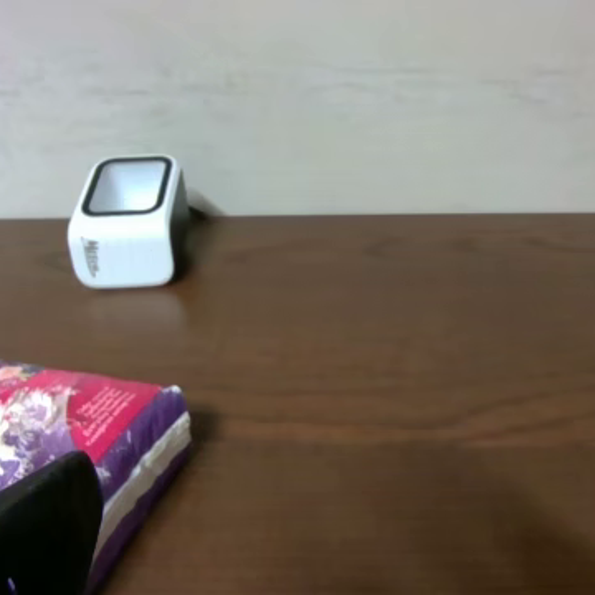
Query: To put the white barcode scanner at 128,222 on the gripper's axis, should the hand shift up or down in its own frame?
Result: down
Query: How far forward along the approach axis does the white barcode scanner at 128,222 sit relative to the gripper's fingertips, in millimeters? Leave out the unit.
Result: 368
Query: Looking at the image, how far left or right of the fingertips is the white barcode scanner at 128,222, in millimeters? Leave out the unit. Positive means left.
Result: +198
